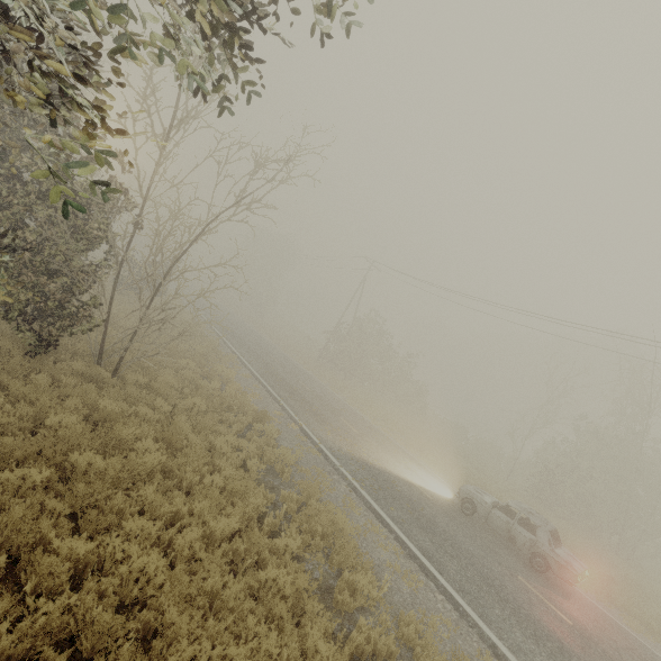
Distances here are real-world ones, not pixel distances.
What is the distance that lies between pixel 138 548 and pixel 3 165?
943 cm

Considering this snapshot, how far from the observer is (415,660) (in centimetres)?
577

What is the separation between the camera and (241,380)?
692 inches

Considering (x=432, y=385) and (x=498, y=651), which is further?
(x=432, y=385)

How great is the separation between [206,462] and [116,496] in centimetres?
296

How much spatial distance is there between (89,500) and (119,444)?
1.47m

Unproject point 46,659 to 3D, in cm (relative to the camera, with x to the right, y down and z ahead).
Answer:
(-299, 347, 387)

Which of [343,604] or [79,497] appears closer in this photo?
[79,497]

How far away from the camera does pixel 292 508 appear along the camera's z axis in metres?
8.55

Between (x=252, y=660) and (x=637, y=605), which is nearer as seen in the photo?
(x=252, y=660)

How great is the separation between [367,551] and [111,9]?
970 centimetres

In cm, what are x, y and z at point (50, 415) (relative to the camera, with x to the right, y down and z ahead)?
(-546, 166, 711)

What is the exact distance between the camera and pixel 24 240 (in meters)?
9.15

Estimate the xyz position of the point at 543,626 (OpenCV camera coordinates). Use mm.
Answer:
(5064, 7037, 8496)

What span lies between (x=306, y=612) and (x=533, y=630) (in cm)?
596

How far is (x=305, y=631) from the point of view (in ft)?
18.5

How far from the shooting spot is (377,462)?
14.5 meters

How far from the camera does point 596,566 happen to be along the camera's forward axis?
15091 mm

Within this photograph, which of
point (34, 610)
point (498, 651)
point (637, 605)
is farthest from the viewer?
point (637, 605)

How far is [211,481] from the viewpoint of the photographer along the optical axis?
8.60m

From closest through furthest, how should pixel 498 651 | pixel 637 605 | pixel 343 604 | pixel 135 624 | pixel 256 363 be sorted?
pixel 135 624 < pixel 343 604 < pixel 498 651 < pixel 637 605 < pixel 256 363
